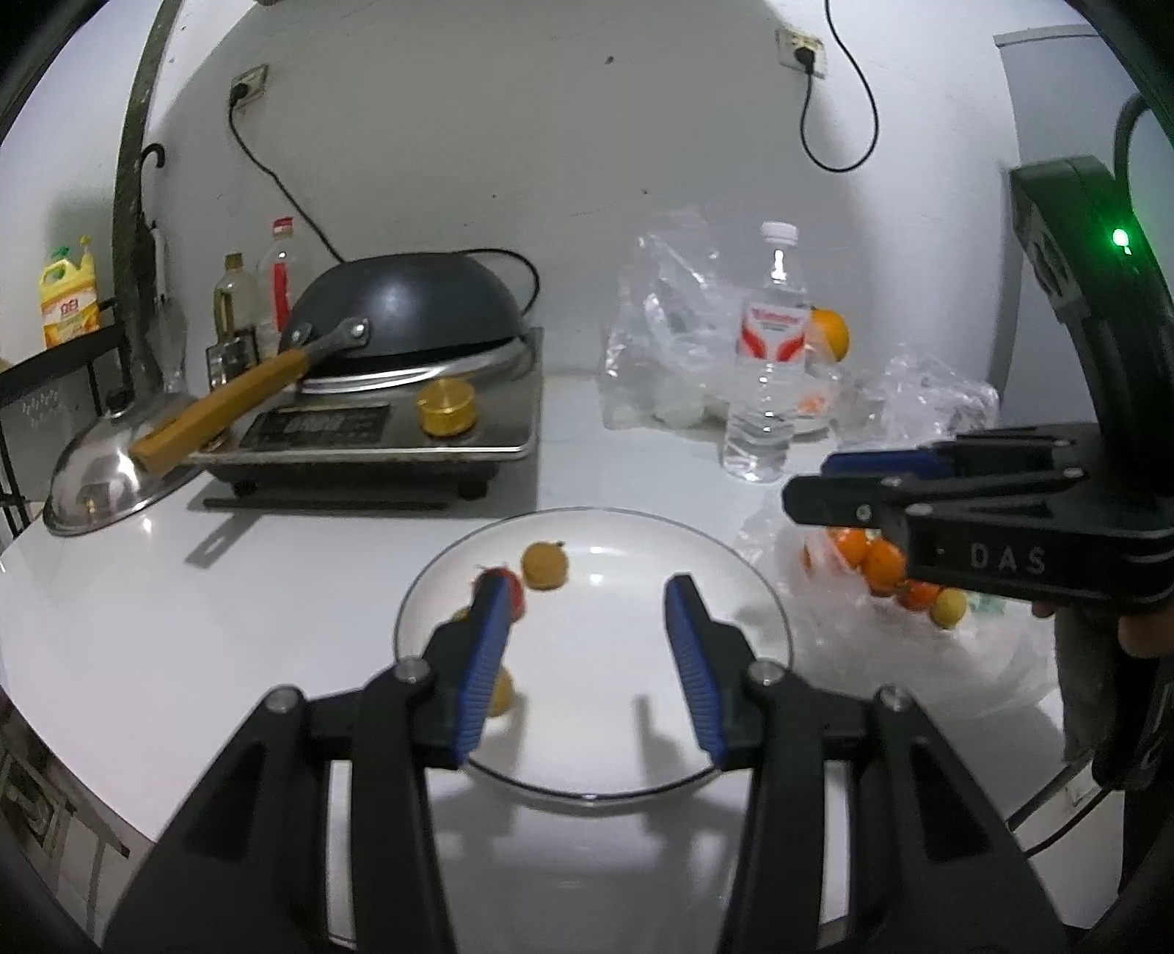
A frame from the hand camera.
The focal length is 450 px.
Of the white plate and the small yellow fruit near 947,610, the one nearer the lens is the white plate.
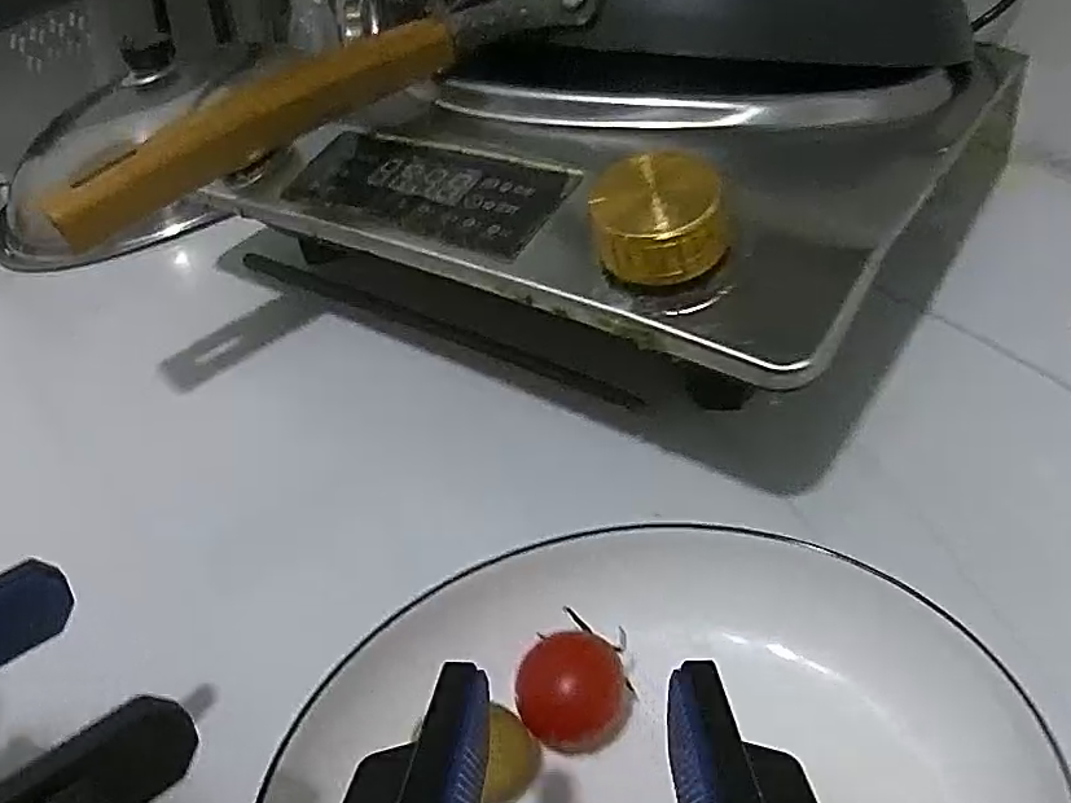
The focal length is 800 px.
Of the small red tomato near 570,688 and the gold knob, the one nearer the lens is the small red tomato.
